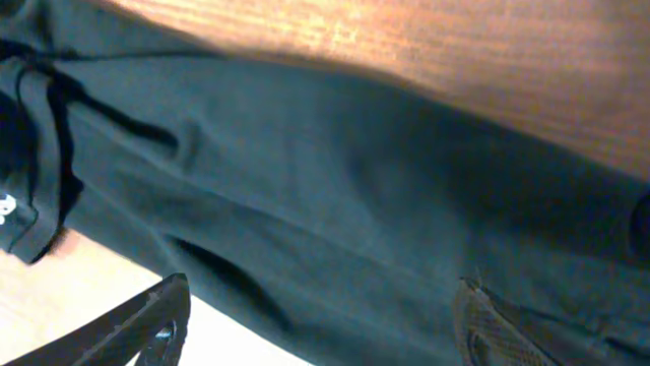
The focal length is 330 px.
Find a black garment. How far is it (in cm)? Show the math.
Position in the image: (282, 181)
Opposite edges: (280, 346), (354, 77)
Size in the image = √((354 − 280)² + (346 − 77)²) = 279 px
Physical size ≈ 15.8 cm
Depth = focal length × physical size ÷ size in the image = 330 × 15.8 ÷ 279 = 18.7 cm
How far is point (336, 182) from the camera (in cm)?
17.6
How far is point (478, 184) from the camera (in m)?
0.160
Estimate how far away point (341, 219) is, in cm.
17.7
